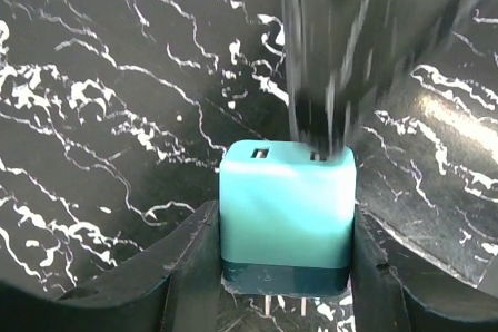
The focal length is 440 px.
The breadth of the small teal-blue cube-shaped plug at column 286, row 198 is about 3.9 cm.
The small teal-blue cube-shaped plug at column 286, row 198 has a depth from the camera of 12.4 cm.
